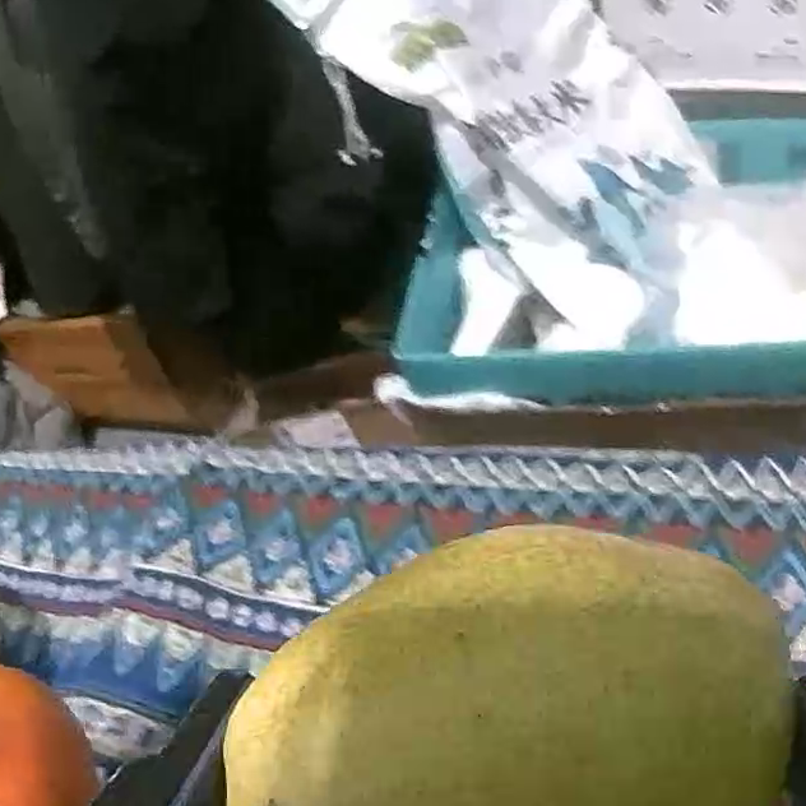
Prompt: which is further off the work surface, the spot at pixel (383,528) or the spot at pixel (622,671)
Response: The spot at pixel (622,671).

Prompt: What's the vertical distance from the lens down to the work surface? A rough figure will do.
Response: 0.31 metres.

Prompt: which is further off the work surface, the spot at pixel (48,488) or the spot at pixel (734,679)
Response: The spot at pixel (734,679).

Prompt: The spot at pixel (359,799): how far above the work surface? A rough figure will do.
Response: 0.24 metres.

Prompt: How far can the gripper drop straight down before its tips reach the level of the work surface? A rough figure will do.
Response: 0.19 metres.

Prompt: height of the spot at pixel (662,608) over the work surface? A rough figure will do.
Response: 0.23 metres.

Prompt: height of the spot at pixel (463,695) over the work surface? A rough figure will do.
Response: 0.24 metres.

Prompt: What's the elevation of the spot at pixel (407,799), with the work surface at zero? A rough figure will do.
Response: 0.24 metres.

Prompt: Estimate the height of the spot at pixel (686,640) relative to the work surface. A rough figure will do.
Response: 0.23 metres.

